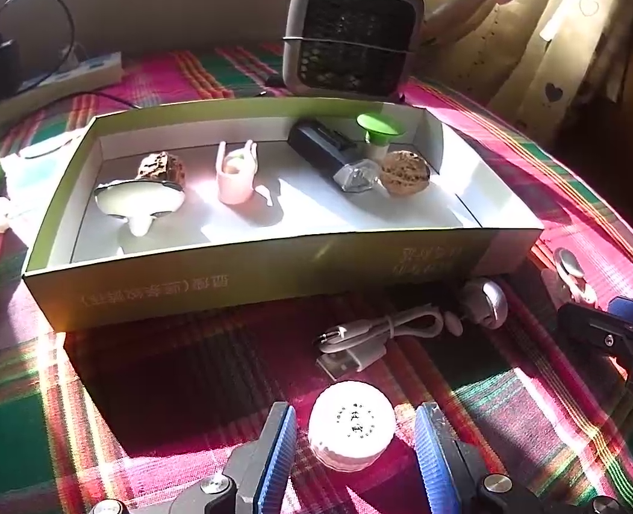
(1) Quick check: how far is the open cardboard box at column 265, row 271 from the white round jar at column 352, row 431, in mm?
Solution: 66 millimetres
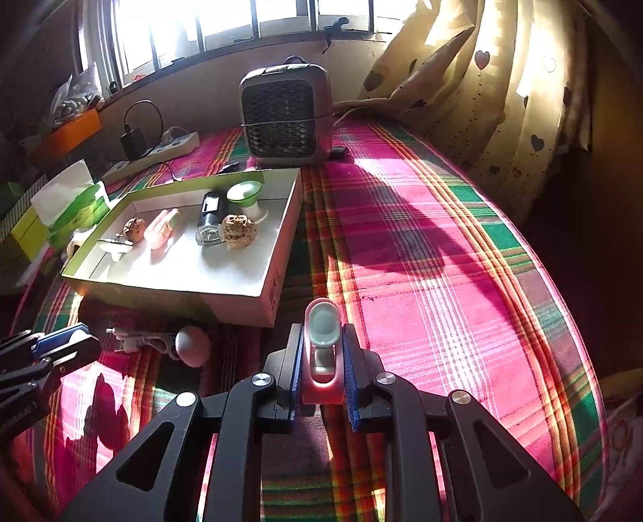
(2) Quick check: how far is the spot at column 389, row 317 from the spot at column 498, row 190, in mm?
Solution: 752 millimetres
